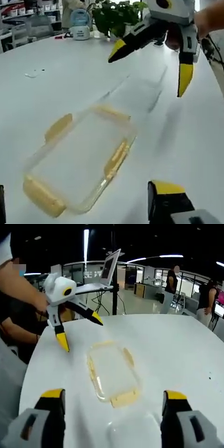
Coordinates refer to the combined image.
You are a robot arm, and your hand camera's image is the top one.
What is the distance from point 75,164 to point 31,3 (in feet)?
14.442

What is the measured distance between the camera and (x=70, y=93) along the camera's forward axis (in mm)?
341

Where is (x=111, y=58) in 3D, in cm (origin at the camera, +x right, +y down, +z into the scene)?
(0.2, -9.8, 25.9)

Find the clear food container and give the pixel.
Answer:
[77,163]

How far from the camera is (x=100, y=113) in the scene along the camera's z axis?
0.286 metres

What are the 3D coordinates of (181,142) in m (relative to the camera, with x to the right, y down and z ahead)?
(0.128, 0.053, 0.244)

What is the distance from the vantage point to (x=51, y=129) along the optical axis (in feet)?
0.645

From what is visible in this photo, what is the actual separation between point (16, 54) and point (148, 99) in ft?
2.461

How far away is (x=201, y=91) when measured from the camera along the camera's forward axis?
0.415m

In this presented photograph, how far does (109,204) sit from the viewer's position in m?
0.156

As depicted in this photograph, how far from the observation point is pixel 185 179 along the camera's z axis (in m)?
0.187

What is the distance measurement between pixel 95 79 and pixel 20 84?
0.738ft

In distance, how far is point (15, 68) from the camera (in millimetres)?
490

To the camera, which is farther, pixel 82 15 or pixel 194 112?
pixel 82 15

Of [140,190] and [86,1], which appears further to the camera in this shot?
[86,1]

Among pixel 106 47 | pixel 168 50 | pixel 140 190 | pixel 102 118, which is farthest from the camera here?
pixel 168 50

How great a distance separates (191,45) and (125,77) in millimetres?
251

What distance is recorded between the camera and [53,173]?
0.582 feet
